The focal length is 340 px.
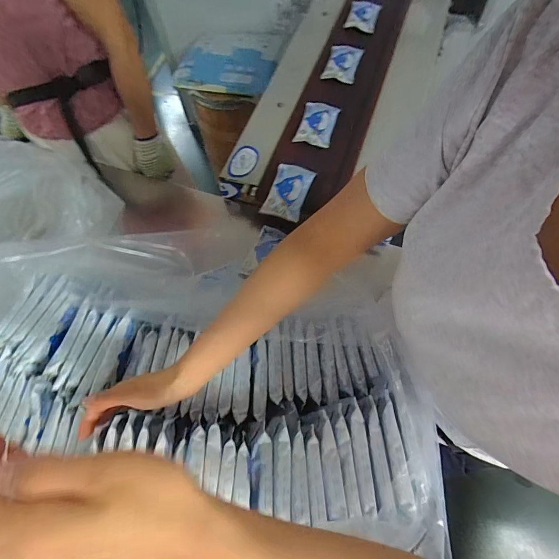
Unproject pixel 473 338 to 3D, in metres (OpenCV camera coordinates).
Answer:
(0.136, 0.041, 0.236)

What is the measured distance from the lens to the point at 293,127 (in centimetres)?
85.1

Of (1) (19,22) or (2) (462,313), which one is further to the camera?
(1) (19,22)

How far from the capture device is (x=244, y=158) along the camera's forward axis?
0.841 metres

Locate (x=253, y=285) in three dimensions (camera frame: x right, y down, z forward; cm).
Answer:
(-3.0, 0.7, 38.5)

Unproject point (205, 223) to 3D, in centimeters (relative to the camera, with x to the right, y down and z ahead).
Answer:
(-30.9, -23.0, 139.7)

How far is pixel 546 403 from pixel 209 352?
30.4 cm

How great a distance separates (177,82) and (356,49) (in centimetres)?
76.7

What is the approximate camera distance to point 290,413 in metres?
0.467

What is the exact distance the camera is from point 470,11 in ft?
3.910

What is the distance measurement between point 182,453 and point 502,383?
33.6cm

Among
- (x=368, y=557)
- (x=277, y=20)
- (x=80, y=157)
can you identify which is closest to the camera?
(x=368, y=557)

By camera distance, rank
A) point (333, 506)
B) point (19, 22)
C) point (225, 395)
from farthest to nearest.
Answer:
point (19, 22) → point (225, 395) → point (333, 506)

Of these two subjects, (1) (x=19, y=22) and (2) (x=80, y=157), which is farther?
(2) (x=80, y=157)

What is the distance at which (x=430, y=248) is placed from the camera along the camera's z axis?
26.4 cm

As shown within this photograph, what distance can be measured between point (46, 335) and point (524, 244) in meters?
0.596

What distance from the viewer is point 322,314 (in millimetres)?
489

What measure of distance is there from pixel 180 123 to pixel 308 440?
87.97 inches

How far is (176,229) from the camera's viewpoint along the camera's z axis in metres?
1.286

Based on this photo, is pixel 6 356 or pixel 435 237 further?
pixel 6 356

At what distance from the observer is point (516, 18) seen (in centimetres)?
19.0

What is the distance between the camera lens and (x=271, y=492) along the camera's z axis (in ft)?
1.222

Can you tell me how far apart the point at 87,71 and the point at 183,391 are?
28.74 inches
